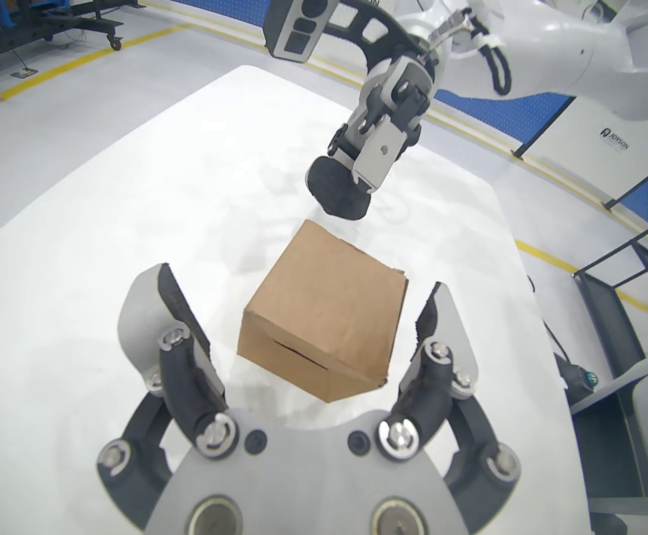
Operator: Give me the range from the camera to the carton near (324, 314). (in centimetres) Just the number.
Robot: 12.9
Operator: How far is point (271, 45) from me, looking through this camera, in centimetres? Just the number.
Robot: 17.9
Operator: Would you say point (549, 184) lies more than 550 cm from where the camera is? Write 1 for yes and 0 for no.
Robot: 0
